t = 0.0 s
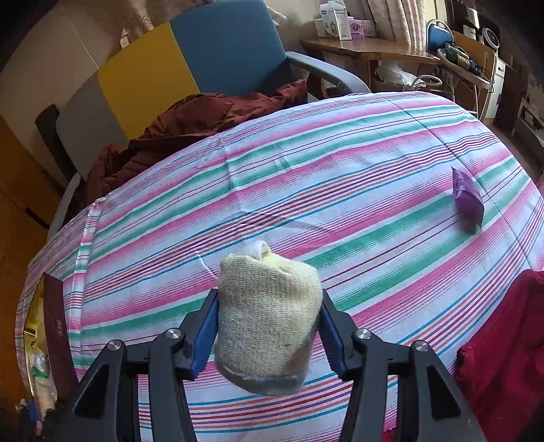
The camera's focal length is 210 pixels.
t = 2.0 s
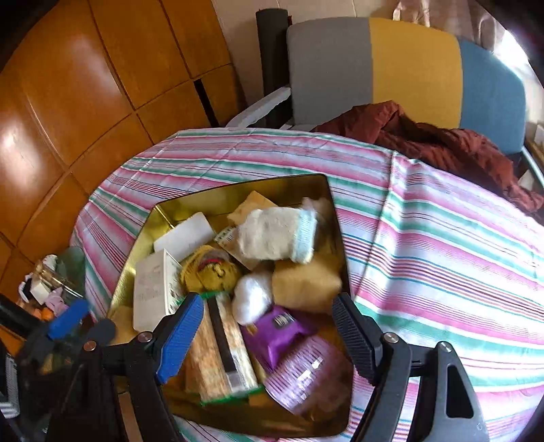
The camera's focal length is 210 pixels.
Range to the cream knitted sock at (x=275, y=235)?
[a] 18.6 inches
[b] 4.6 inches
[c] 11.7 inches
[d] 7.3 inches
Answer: d
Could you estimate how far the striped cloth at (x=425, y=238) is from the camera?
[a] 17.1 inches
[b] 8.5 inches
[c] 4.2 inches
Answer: b
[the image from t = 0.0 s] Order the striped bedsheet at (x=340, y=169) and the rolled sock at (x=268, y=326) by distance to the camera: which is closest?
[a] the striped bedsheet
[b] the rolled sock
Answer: b
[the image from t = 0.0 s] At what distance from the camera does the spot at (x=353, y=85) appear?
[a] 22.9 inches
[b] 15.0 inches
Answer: b
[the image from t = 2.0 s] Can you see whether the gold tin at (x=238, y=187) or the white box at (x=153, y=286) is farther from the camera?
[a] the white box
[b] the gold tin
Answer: b
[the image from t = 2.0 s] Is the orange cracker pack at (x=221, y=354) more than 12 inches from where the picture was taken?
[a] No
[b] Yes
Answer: a
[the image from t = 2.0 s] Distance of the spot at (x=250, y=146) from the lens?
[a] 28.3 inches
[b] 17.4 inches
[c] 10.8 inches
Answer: b
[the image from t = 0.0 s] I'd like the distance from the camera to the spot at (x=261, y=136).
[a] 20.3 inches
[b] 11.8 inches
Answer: b
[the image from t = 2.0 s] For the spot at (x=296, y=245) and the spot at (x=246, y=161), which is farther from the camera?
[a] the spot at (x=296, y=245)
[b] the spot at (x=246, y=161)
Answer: b
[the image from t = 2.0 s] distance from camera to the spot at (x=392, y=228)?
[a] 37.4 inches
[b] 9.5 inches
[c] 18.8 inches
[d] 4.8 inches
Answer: b
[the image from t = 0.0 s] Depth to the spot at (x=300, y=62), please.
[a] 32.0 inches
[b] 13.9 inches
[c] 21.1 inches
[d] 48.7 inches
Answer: c
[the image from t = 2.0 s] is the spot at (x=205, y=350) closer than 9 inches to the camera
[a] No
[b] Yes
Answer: b
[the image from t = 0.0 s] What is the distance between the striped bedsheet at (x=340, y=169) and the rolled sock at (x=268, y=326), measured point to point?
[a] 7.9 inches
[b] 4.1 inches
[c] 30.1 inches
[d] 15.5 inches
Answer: a
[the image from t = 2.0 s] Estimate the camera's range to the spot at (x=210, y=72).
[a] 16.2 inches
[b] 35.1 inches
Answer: b
